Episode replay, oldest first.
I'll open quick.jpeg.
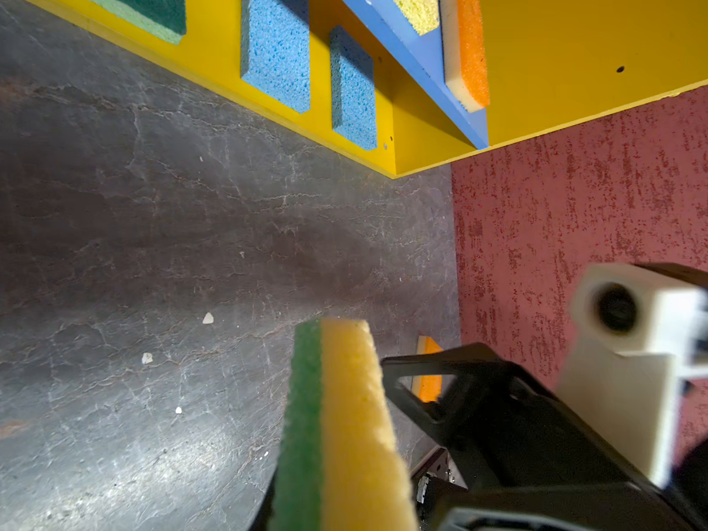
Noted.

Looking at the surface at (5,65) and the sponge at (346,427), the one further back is the surface at (5,65).
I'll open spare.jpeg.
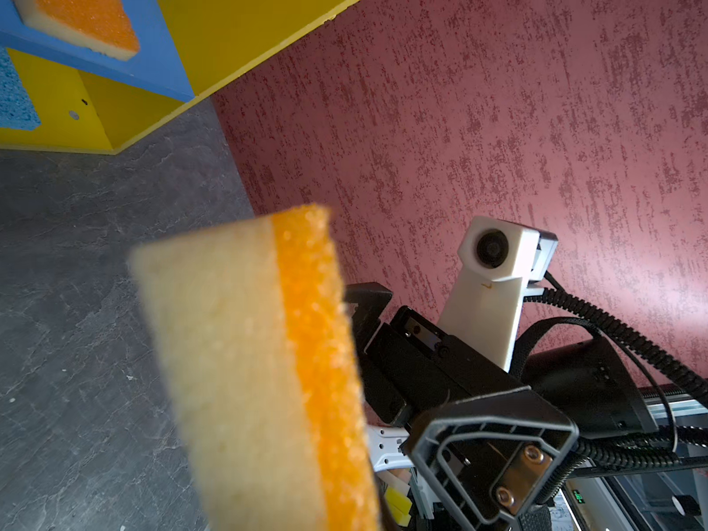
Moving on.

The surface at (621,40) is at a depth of 21.0 inches.
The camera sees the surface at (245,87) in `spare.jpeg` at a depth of 25.2 inches.
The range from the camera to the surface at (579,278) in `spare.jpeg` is 24.9 inches.
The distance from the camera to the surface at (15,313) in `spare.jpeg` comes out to 8.9 inches.
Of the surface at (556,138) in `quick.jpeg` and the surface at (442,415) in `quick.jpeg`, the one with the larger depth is the surface at (556,138) in `quick.jpeg`.
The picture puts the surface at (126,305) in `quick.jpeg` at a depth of 7.2 inches.
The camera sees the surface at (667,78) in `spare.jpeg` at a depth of 21.2 inches.
